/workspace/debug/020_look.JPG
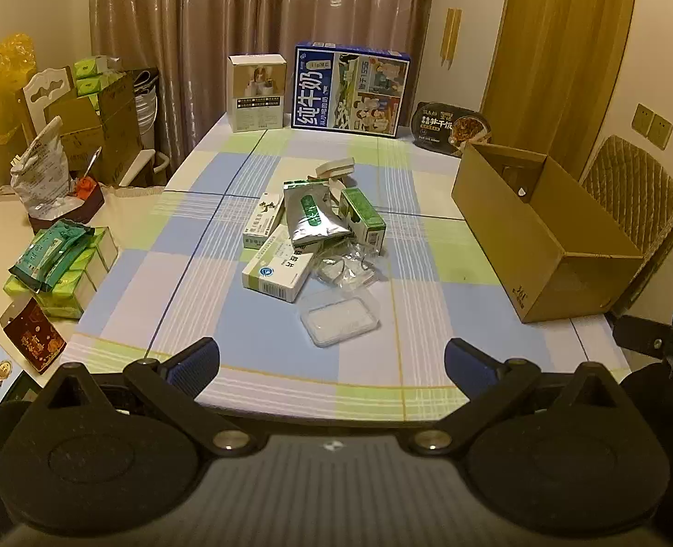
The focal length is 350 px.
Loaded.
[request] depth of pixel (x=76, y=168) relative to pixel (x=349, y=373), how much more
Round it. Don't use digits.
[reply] Sixty-two centimetres
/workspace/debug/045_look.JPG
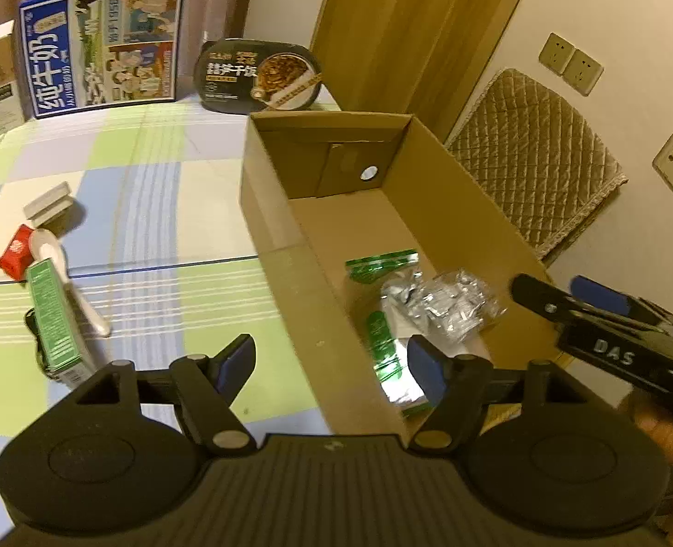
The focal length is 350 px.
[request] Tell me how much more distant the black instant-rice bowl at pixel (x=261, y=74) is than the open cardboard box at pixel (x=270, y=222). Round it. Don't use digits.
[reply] Eighteen centimetres
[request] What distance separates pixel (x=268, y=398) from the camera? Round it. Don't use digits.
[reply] Twenty-nine centimetres
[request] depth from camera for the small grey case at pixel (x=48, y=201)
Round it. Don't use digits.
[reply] Twenty-seven centimetres
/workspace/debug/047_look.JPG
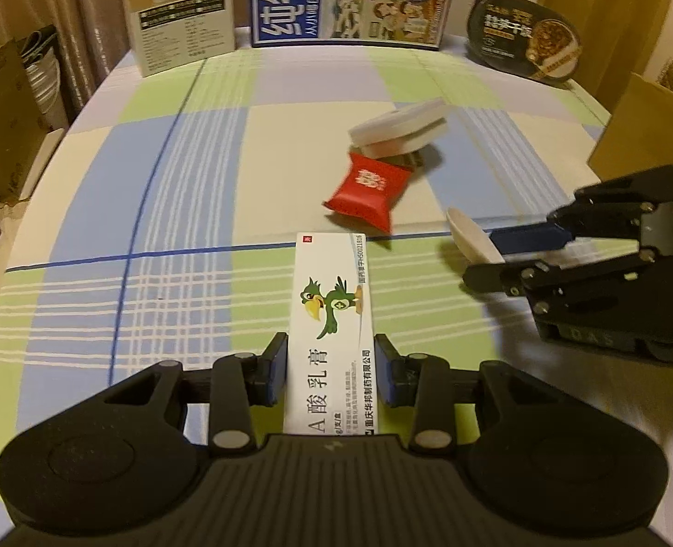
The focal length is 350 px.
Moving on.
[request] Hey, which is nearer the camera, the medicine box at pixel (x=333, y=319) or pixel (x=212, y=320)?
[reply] The medicine box at pixel (x=333, y=319)
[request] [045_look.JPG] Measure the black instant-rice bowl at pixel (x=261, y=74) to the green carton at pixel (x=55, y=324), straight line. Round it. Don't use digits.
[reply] Forty-six centimetres
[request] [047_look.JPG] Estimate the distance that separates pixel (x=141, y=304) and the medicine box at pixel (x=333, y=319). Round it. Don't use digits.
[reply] Twelve centimetres
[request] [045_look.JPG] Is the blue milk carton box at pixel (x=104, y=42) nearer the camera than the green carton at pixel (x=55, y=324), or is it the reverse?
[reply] The green carton
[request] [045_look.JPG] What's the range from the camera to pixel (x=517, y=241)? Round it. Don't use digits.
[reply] Thirty-one centimetres
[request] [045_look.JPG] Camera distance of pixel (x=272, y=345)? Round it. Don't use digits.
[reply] Thirty-two centimetres
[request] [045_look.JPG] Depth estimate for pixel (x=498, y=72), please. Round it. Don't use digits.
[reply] Seventy centimetres
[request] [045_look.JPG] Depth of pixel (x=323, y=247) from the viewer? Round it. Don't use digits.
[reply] Forty-one centimetres
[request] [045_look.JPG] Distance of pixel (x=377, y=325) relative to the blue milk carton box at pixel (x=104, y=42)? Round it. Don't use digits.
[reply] Fifty-six centimetres
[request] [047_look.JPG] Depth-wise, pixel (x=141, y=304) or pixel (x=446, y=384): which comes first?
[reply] Pixel (x=446, y=384)
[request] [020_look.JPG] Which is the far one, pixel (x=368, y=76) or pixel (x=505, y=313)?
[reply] Pixel (x=368, y=76)
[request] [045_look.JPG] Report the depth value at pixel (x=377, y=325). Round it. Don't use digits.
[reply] Twenty-eight centimetres
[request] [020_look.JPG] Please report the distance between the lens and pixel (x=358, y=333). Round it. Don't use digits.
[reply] Forty-one centimetres
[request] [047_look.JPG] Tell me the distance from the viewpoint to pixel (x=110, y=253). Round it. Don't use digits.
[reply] Twenty centimetres
